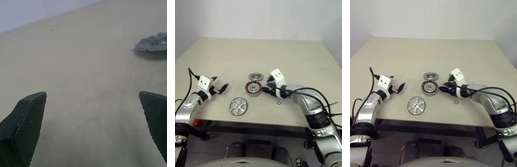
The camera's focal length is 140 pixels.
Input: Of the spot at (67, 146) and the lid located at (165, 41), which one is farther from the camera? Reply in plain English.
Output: Of the two, the lid located at (165, 41) and the spot at (67, 146), the farther is the lid located at (165, 41).
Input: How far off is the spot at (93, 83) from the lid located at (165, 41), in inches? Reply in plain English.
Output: As the crow flies, the lid located at (165, 41) to the spot at (93, 83) is 4.7 in.
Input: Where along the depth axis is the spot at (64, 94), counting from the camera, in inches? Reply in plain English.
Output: The camera sees the spot at (64, 94) at a depth of 6.6 in.
